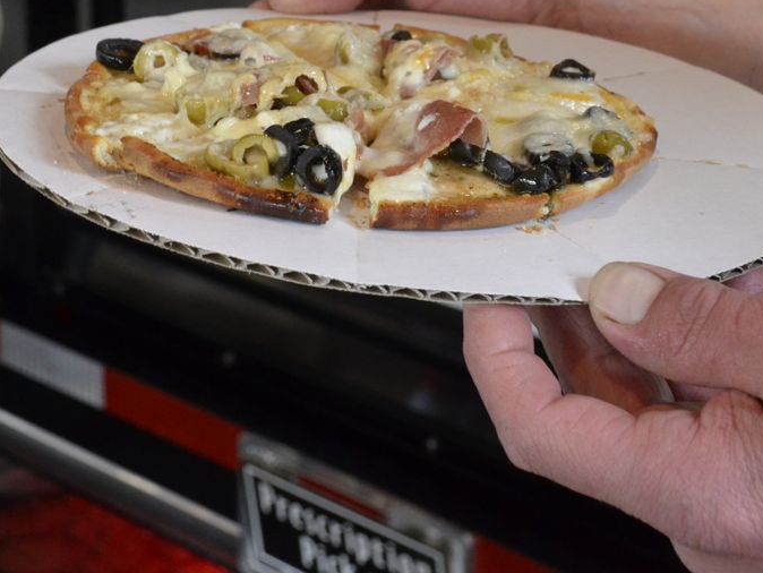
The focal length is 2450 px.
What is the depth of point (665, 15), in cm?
109.6
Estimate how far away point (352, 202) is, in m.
0.857
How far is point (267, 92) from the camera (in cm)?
89.8
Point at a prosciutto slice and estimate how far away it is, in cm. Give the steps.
Position in the image: (419, 135)
Edge pixels: (357, 164), (476, 113)
Size in the image = √((476 - 357)² + (164 - 113)²) = 129 px
True size ≈ 4.6 cm
Depth = focal length · true size / size in the image = 2450 · 4.6 / 129 = 87.4 cm
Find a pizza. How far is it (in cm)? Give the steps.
Position in the image: (357, 122)
Edge pixels: (66, 101), (652, 144)
Size in the image = √((652 - 66)² + (144 - 101)²) = 588 px
True size ≈ 21.4 cm
Depth = focal length · true size / size in the image = 2450 · 21.4 / 588 = 89.2 cm
